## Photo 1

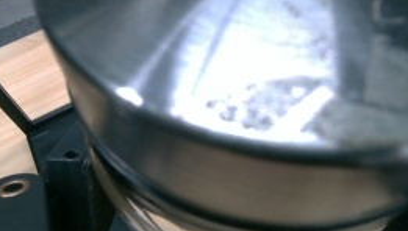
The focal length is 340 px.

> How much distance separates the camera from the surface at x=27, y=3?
1443 millimetres.
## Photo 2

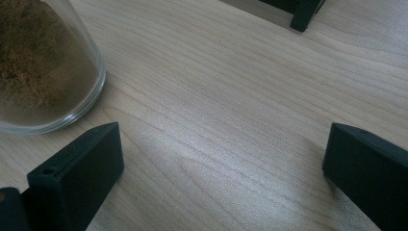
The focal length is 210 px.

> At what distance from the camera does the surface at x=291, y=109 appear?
134 millimetres.
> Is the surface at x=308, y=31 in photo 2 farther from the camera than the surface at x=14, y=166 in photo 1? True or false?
False.
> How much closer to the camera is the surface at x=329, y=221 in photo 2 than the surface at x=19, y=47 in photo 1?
266 millimetres.
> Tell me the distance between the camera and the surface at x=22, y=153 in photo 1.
286 millimetres.
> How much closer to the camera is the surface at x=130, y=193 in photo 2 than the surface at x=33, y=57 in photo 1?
252 millimetres.
